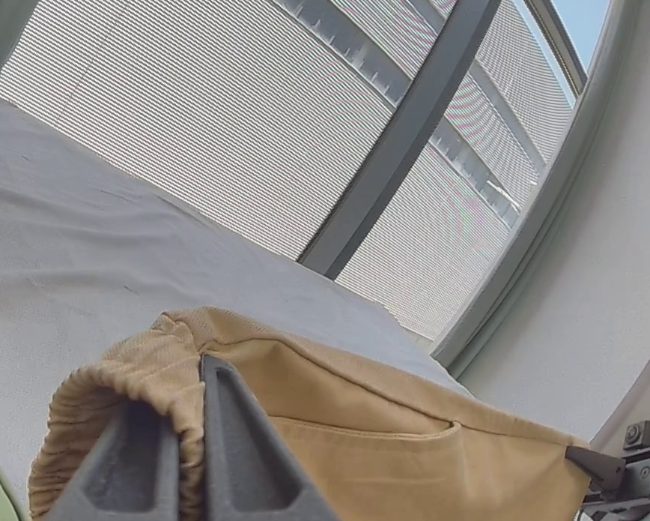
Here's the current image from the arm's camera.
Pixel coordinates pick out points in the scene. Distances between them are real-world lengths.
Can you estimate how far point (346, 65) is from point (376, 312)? approx. 0.91 metres
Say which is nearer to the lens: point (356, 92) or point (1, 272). point (1, 272)
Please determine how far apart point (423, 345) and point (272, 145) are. approx. 1.40 metres
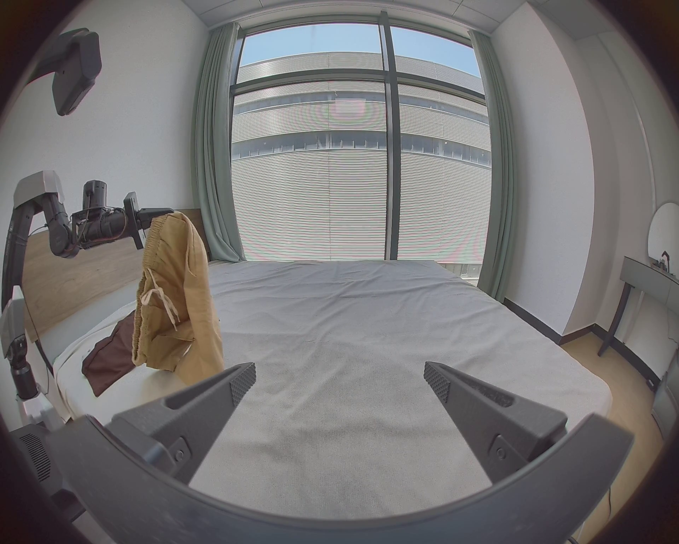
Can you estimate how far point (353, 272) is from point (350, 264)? approx. 0.19 metres
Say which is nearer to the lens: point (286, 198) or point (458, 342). point (458, 342)
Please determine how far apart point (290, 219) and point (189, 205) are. approx. 0.92 metres
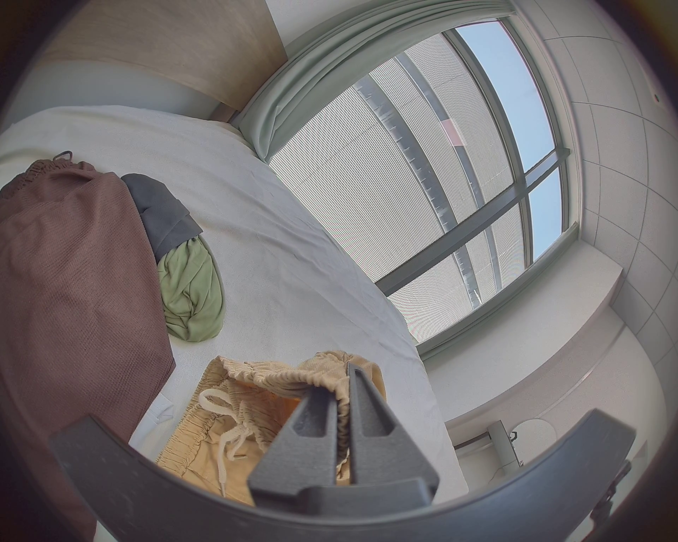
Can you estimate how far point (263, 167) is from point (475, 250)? approx. 1.73 metres
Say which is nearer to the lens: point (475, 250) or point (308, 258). point (308, 258)
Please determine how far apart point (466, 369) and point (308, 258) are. approx. 1.98 metres
